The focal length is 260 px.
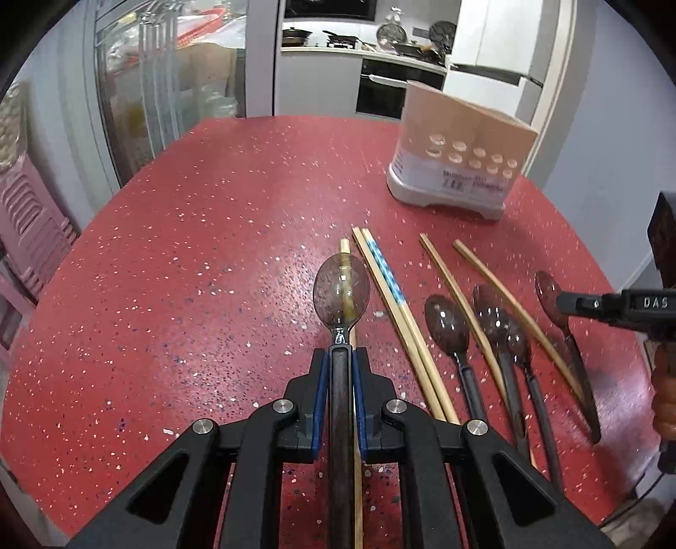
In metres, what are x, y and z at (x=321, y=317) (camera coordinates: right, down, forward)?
(-0.011, 0.016, 0.142)

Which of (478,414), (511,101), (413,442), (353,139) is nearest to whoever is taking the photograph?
(413,442)

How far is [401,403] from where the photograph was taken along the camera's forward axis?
7.9 cm

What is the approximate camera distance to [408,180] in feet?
0.85

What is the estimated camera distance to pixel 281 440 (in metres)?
0.07

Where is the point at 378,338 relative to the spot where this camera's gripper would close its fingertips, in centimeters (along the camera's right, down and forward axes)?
(2.4, -0.2, 3.5)

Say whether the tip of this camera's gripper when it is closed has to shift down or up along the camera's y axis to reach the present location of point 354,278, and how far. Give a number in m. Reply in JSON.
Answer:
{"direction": "up", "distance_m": 0.041}

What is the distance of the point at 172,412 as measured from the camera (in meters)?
0.12

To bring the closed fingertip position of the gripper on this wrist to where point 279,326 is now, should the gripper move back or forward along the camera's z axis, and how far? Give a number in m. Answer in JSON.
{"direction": "forward", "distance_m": 0.033}

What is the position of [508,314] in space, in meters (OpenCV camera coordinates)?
(0.137, 0.021, 0.181)

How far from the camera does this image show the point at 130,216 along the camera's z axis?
9.02 inches

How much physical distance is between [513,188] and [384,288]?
0.39 meters

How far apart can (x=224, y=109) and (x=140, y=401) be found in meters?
0.81

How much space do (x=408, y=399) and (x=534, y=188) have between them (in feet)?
1.72

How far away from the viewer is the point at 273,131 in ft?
1.36

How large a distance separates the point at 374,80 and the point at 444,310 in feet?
6.24

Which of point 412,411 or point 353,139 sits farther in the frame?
point 353,139

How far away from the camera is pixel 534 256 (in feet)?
0.81

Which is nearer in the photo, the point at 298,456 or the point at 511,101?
the point at 298,456

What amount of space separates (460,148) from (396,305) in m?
0.18

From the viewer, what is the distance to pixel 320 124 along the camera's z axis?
0.46 m

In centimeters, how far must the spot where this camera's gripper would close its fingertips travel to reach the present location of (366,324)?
4.5

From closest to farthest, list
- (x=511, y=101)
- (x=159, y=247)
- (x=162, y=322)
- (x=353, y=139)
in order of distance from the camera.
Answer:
1. (x=162, y=322)
2. (x=159, y=247)
3. (x=353, y=139)
4. (x=511, y=101)

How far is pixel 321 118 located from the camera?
49.4 cm

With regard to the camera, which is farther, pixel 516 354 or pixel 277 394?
pixel 516 354

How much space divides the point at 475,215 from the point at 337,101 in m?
1.83

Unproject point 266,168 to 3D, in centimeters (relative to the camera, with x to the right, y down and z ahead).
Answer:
(-9.6, -15.7, 30.4)
